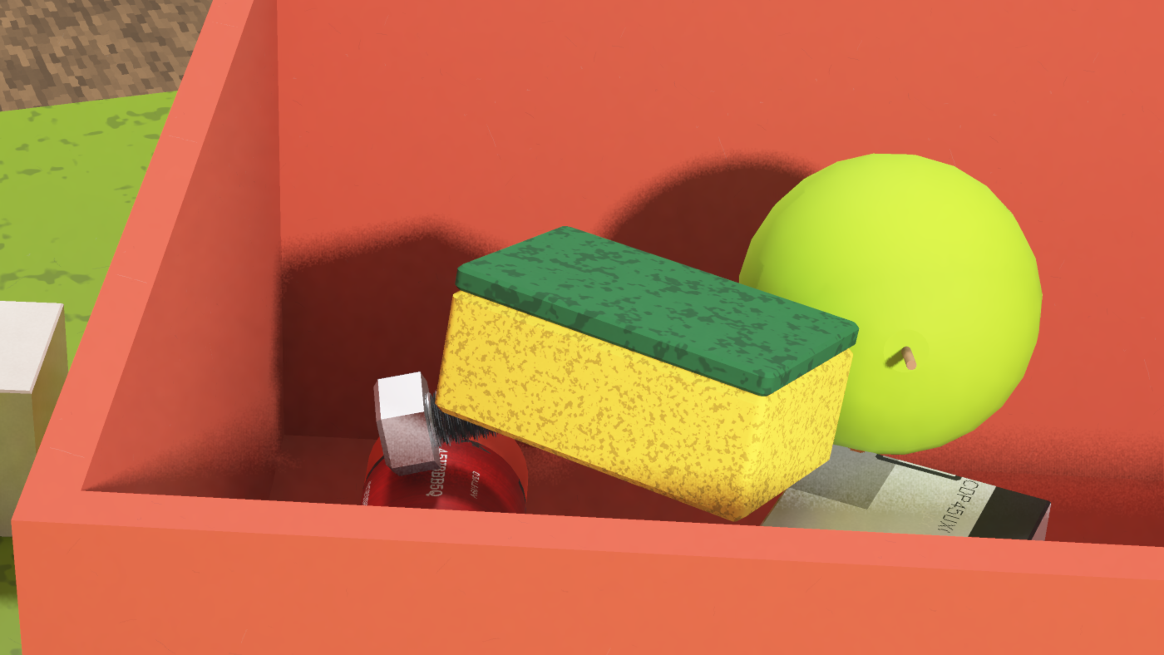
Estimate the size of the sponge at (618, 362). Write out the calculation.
Real size ~ 10.0 cm
Edges: (451, 306), (833, 435)
Size in pixels = sqrt((833 - 451)**2 + (435 - 306)**2) = 403 px
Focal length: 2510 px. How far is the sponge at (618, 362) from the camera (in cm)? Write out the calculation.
Depth = focal length * real size / size in pixels = 2510 * 10.0 / 403 = 62.3 cm
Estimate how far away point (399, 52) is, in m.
0.72
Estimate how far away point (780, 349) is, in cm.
58.9
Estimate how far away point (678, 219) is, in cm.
74.8
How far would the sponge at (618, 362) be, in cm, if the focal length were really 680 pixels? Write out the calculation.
Depth = focal length * real size / size in pixels = 680 * 10.0 / 403 = 16.9 cm
